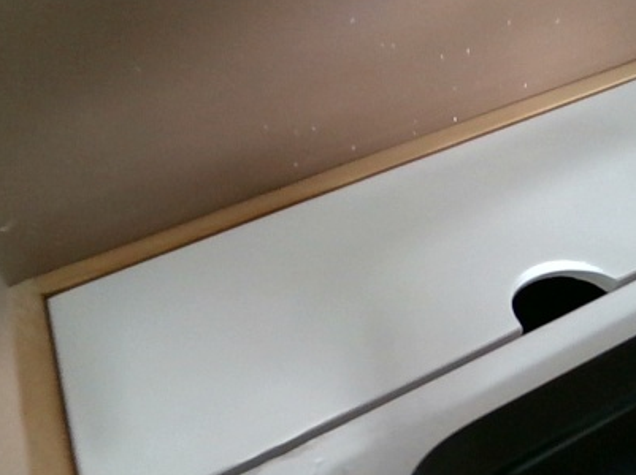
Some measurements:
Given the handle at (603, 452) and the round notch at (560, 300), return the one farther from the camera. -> The round notch.
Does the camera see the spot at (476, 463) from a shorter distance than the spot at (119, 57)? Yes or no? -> Yes.
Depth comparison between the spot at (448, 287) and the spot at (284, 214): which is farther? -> The spot at (284, 214).
